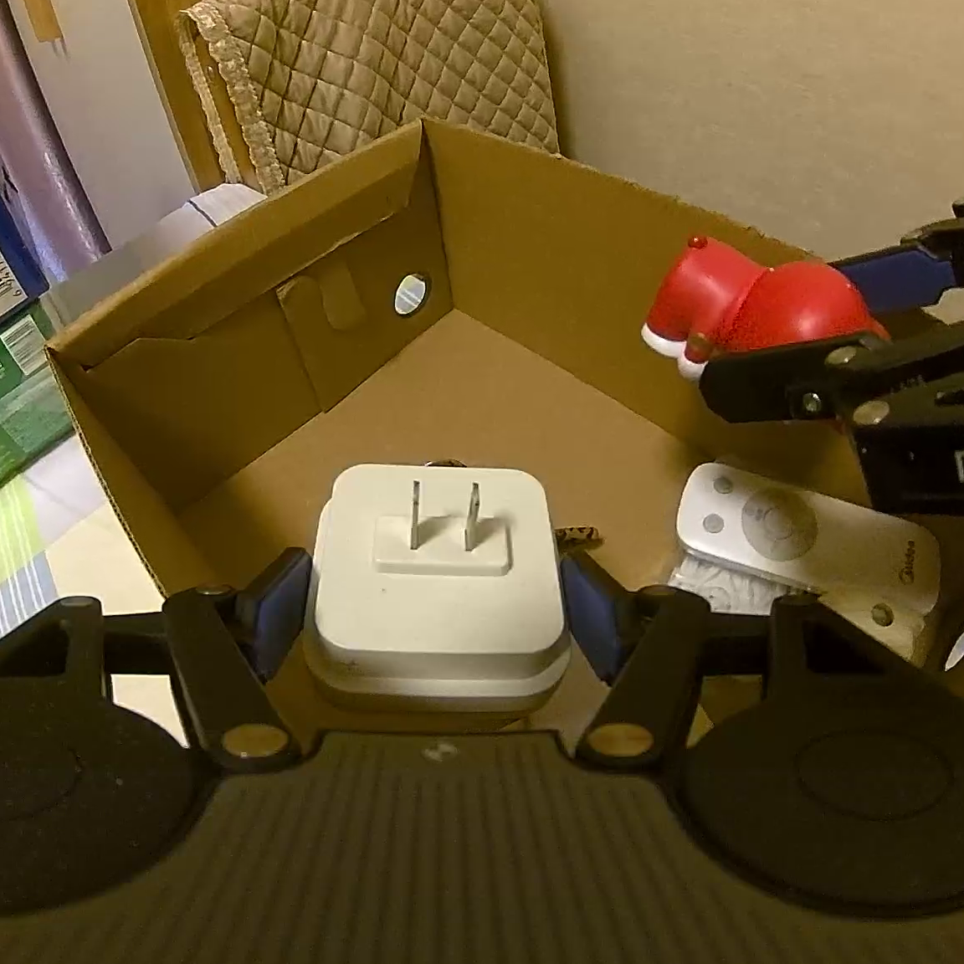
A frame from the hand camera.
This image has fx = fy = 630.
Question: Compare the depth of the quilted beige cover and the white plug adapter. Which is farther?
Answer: quilted beige cover

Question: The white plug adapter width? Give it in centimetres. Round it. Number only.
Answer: 5

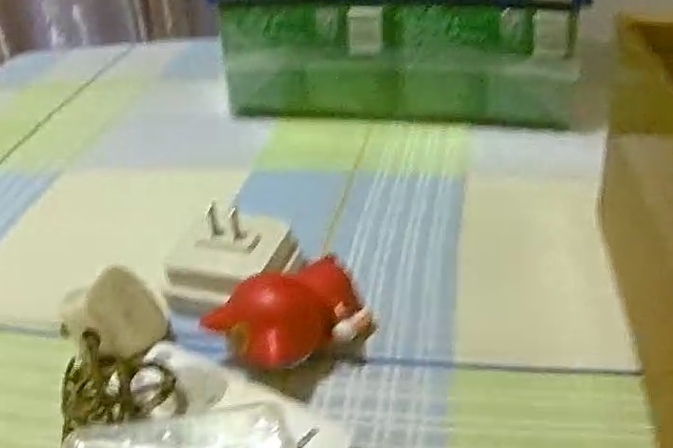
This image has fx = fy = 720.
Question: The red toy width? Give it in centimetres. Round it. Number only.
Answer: 4

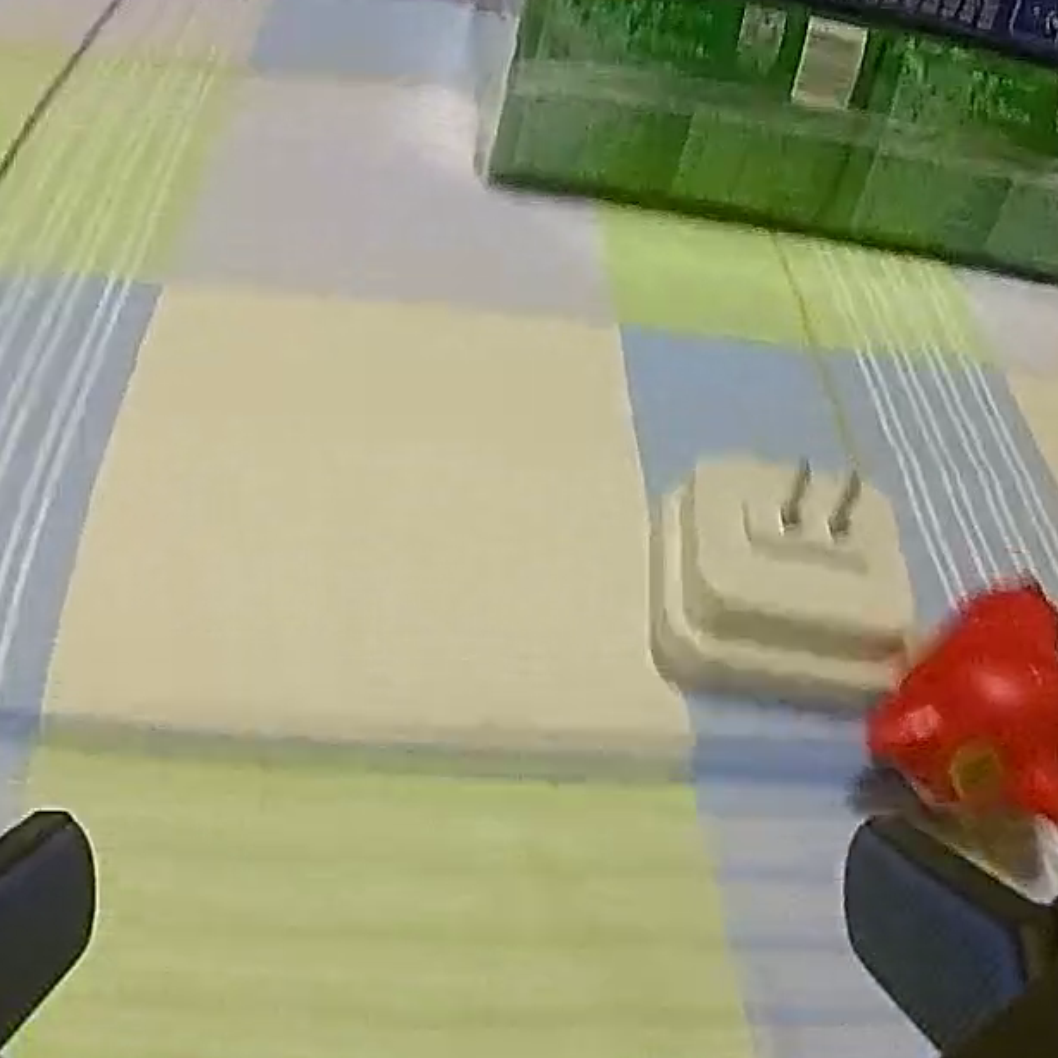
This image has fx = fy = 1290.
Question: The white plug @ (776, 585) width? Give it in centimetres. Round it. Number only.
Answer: 6

